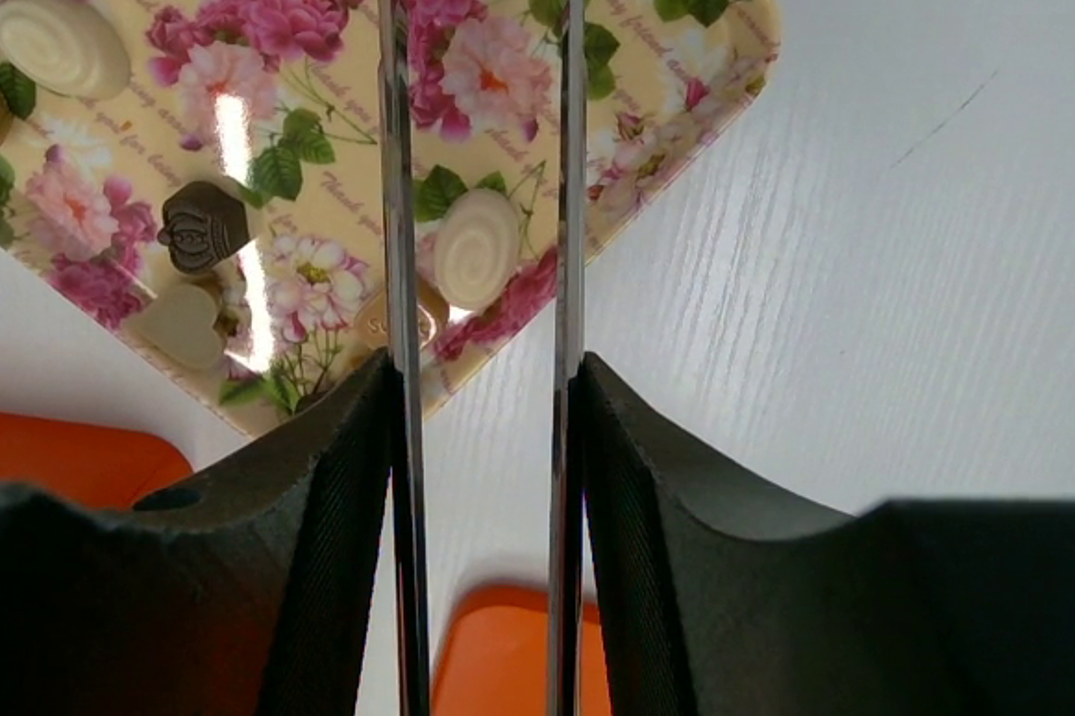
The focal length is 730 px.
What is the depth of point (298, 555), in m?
0.069
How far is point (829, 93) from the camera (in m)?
0.212
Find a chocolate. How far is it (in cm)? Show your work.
Location: (206, 221)
Edge pixels: (168, 247), (239, 199)
Size in the image = √((239 - 168)² + (247 - 199)²) = 86 px
Physical size ≈ 2.6 cm
Distance = focal length · physical size / size in the image = 730 · 2.6 / 86 = 22.1 cm
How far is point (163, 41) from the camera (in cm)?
21.4
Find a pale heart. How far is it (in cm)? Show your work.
Location: (176, 322)
Edge pixels: (158, 299), (223, 354)
Size in the image = √((223 - 158)² + (354 - 299)²) = 85 px
Physical size ≈ 2.7 cm
Distance = focal length · physical size / size in the image = 730 · 2.7 / 85 = 23.2 cm
